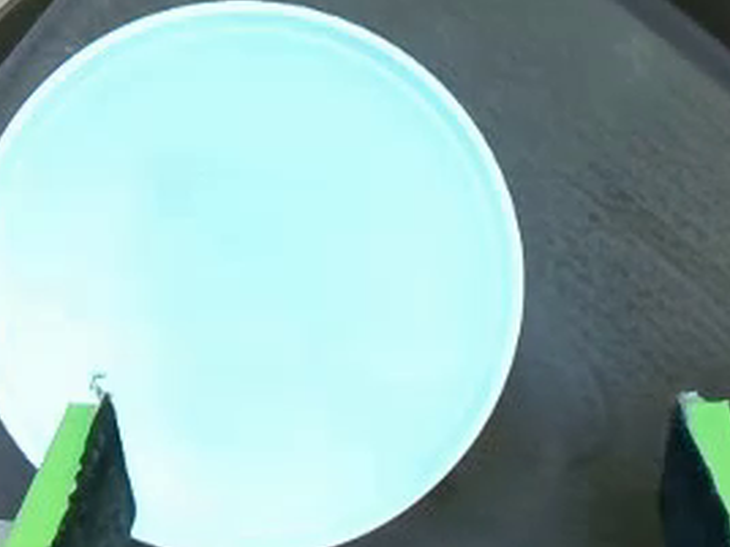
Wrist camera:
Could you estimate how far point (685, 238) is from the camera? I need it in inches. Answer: About 10.3 inches
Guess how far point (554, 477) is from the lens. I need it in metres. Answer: About 0.254 metres
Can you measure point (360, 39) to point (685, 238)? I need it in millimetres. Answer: About 116 millimetres
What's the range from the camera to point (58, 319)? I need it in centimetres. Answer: About 18.9 centimetres
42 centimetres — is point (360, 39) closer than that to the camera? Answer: Yes
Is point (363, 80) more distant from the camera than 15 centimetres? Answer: Yes
